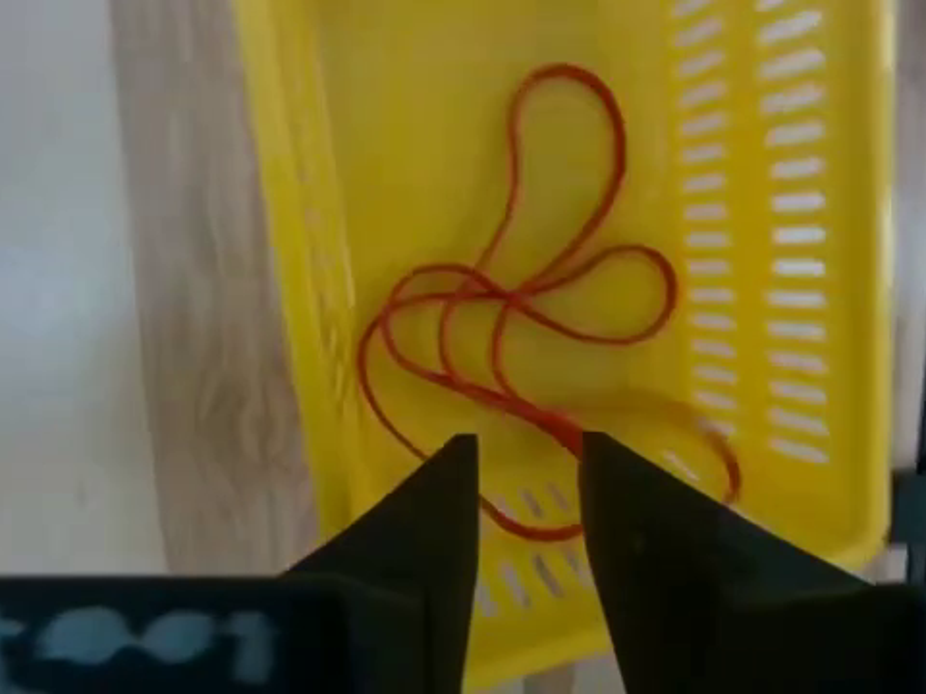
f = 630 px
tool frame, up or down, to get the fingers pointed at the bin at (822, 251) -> up
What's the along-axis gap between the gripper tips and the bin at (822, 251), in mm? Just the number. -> 31
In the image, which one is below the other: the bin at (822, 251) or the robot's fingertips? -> the robot's fingertips
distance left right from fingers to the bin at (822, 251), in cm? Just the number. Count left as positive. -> -6.0
